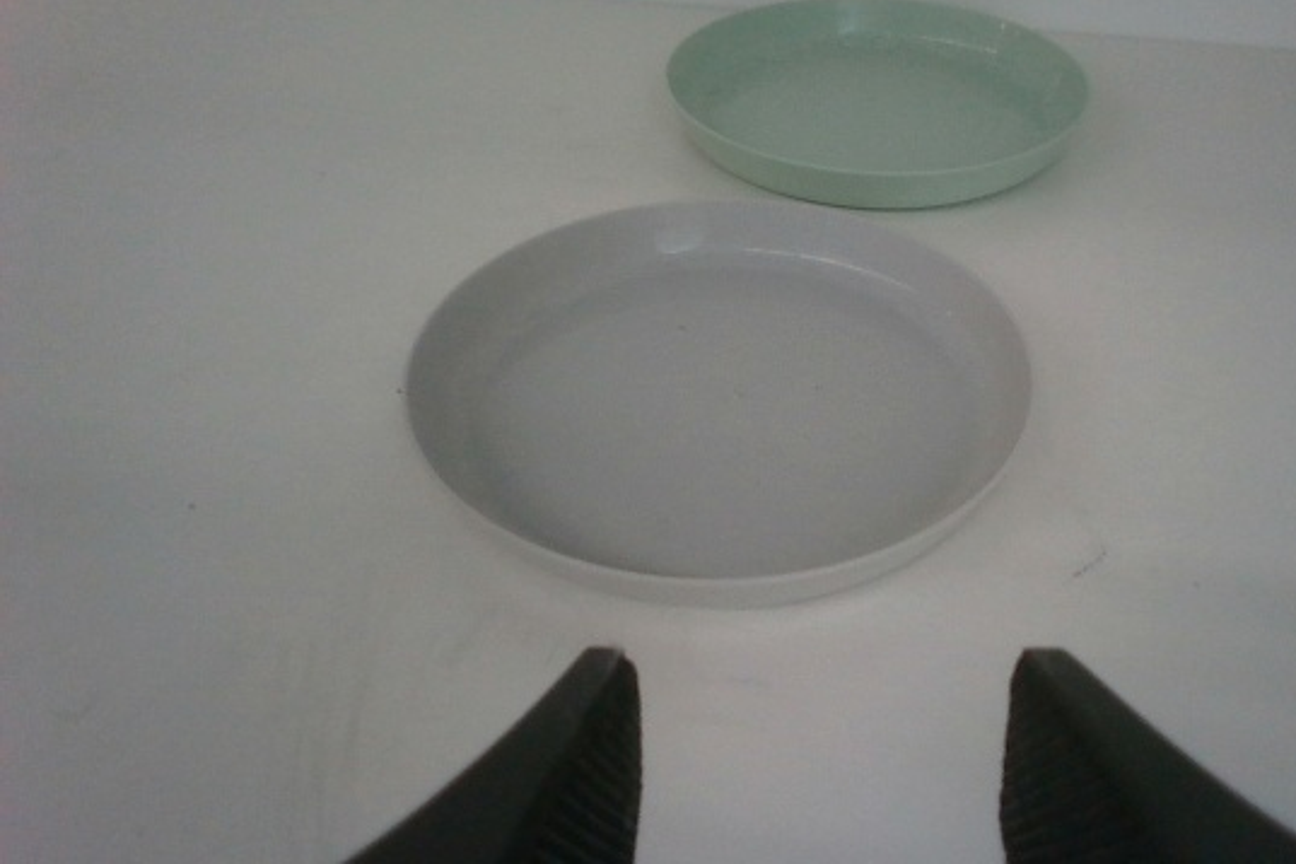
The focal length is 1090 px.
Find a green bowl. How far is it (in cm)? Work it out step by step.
Pixel: (865, 102)
Edge pixels: (676, 103), (1084, 103)
Size in pixels = 1084 - 676 = 408 px
True size ≈ 17.9 cm
Depth = focal length * true size / size in pixels = 1090 * 17.9 / 408 = 47.8 cm
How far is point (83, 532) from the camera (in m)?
0.298
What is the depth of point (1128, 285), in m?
0.396
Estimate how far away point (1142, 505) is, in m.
0.312
